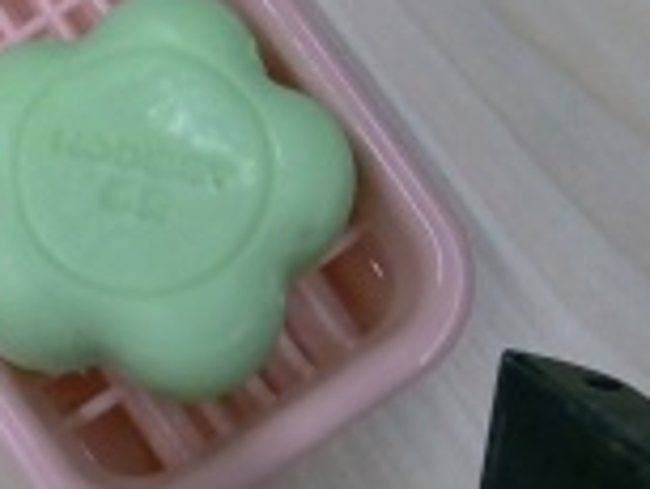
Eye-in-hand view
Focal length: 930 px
Looking from the camera, how much further away is the spot at pixel (511, 133) than the spot at pixel (99, 159)?
A) 11.3 cm
B) 6.7 cm
B
Looking from the camera, how much further away is the spot at pixel (558, 104) than the spot at pixel (414, 231)?
A) 4.0 cm
B) 1.5 cm
C) 2.5 cm
A
Looking from the camera, how much further away is the spot at pixel (354, 40) than the spot at pixel (78, 461)?
A) 5.4 cm
B) 3.0 cm
C) 9.8 cm
D) 1.6 cm
A
Find the distance between the spot at pixel (499, 23) and the camera.
A) 20.7 cm
B) 45.4 cm
A
